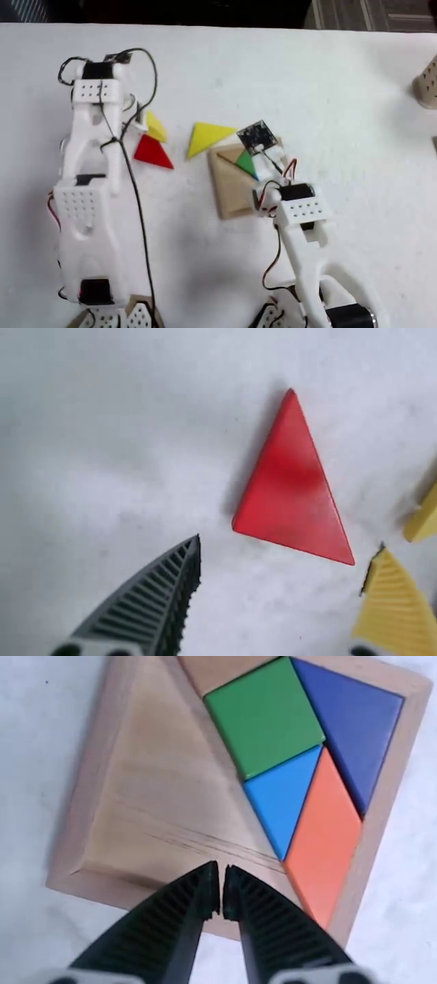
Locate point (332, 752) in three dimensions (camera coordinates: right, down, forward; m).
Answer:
(0.043, -0.026, 0.134)

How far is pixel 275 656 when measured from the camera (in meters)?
0.132

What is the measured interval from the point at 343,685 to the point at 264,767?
0.043 m

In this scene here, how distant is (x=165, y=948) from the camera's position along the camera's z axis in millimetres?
88

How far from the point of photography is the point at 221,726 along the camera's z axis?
13.3 centimetres

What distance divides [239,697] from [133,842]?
6.9cm

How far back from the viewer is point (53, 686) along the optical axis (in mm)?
140

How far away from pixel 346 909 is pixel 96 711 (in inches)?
4.84

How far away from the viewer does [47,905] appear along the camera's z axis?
0.144m

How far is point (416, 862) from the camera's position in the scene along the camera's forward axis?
14.8 centimetres

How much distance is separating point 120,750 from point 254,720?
0.173 ft

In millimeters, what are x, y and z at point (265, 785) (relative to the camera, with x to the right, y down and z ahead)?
(18, -13, 133)

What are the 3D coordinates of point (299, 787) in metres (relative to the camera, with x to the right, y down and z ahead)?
(0.031, -0.012, 0.134)

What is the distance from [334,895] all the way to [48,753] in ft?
0.407

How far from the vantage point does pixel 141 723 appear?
0.140m

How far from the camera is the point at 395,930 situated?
149mm

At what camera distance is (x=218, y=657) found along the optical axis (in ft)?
0.432

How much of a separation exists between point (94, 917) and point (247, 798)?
0.253 feet
